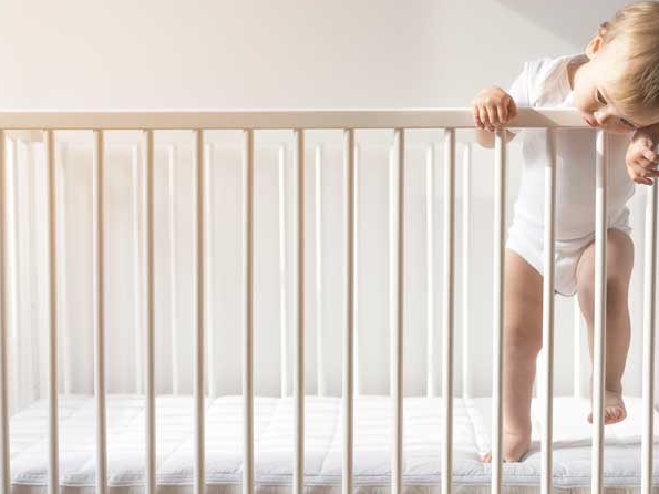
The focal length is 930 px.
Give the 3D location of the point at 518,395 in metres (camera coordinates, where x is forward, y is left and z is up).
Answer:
(1.48, -0.30, -0.24)

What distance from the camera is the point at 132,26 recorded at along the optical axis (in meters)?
2.11

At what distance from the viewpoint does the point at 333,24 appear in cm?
208

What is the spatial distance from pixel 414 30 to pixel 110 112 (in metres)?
0.97

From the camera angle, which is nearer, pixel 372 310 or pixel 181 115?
pixel 181 115

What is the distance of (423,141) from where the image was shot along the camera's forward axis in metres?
2.12

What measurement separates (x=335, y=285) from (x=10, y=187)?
74cm

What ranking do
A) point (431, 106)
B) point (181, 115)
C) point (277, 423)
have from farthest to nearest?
point (431, 106), point (277, 423), point (181, 115)

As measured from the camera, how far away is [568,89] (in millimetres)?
1409

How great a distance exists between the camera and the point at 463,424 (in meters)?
1.74

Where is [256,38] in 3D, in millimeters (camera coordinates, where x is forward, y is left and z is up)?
(2095, 164, 469)

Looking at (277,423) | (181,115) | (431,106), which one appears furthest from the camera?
(431,106)

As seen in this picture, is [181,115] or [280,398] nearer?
[181,115]

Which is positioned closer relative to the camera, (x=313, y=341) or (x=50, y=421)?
(x=50, y=421)

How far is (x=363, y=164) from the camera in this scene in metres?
2.12

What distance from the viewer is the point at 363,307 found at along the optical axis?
2.13 meters

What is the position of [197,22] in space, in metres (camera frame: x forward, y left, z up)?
(2.10, 0.30, 0.50)

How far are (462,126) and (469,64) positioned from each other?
0.85m

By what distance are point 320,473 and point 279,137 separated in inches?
37.8

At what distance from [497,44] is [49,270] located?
118cm

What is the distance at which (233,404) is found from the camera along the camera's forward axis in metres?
1.91

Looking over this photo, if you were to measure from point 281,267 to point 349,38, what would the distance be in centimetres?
53

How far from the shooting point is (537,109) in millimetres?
1250
